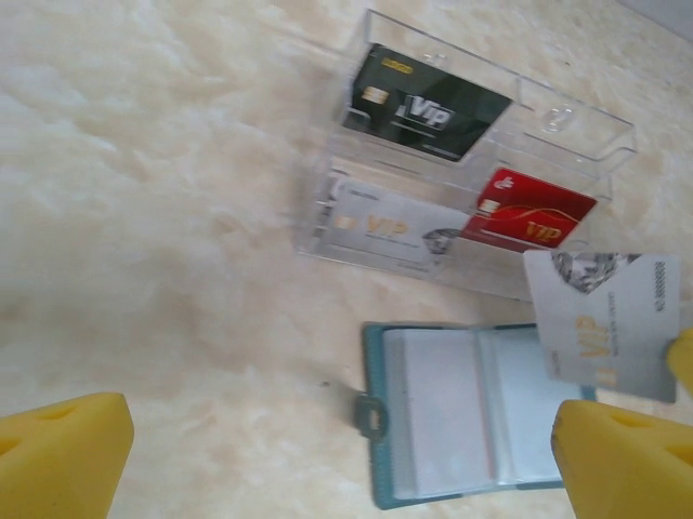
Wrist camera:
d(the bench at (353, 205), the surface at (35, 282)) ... Bench not found
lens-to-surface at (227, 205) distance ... 26 cm
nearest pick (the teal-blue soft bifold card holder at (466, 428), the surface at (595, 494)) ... The surface at (595, 494)
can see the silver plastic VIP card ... Yes
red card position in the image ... (531, 217)
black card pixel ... (428, 104)
